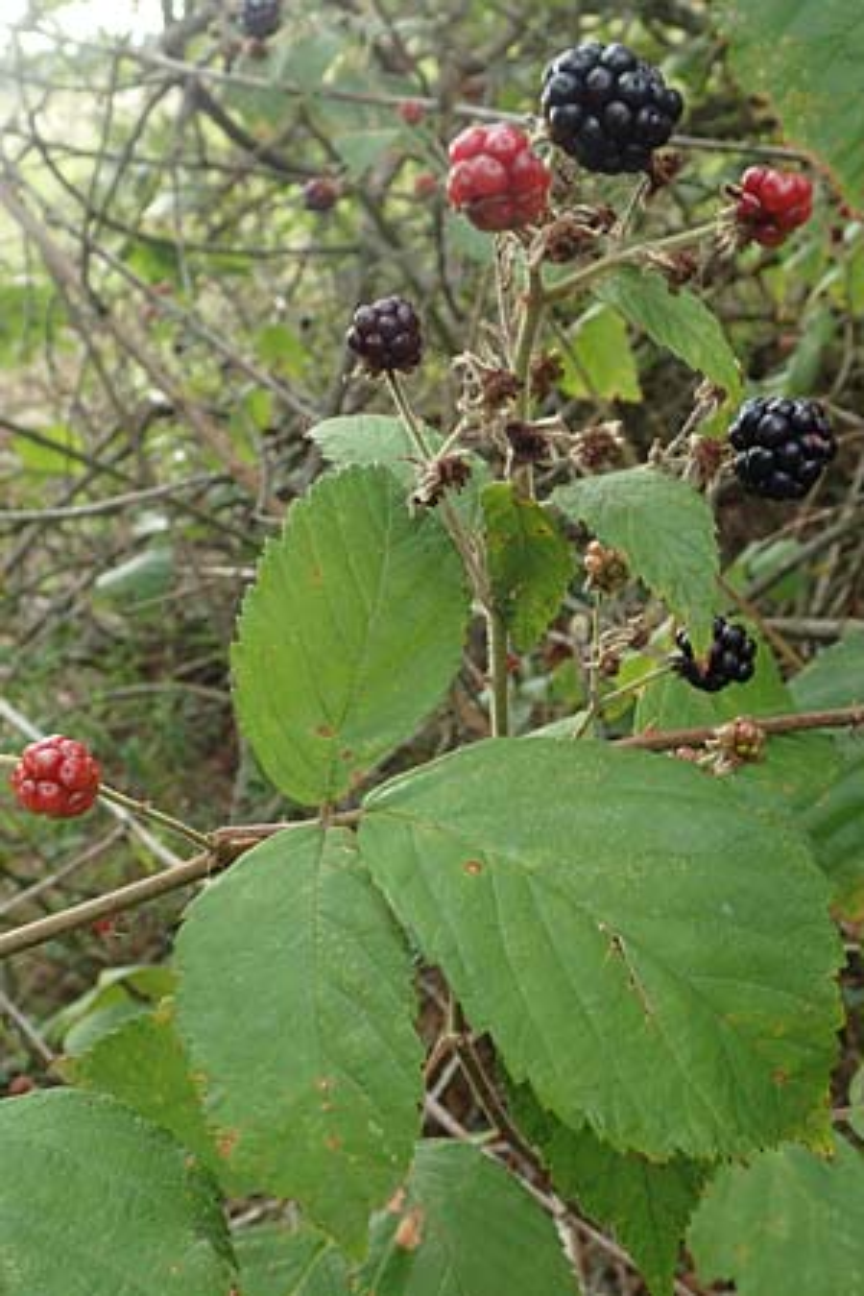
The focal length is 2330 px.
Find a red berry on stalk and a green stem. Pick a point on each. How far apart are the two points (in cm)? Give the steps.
Red berry on stalk: at (496, 177), depth ≈ 28.7 cm
Green stem: at (444, 505), depth ≈ 29.8 cm
Difference across the image ≈ 4.0 cm
Depth difference = 29.8 − 28.7 = 1.1 cm
Distance = √(difference across the image² + depth difference²) = √(4.0² + 1.1²) = 4.1 cm
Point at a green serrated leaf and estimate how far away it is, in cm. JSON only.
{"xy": [620, 940], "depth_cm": 27.0}
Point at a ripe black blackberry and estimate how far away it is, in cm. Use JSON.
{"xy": [609, 108], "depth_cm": 29.2}
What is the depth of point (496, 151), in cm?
28.8
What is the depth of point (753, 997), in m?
0.270
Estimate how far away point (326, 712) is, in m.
0.299
